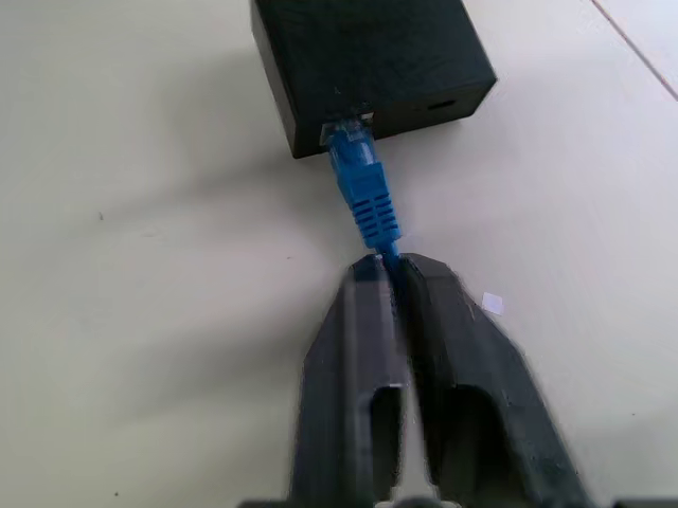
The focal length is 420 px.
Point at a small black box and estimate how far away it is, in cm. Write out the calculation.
Position in the image: (366, 59)
Edges: (268, 81), (474, 31)
Size in the image = √((474 - 268)² + (81 - 31)²) = 212 px
Actual size ≈ 5.3 cm
Depth = focal length · actual size / size in the image = 420 · 5.3 / 212 = 10.5 cm
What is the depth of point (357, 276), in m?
0.084
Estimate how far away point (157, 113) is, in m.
0.114
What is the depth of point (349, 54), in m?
0.098
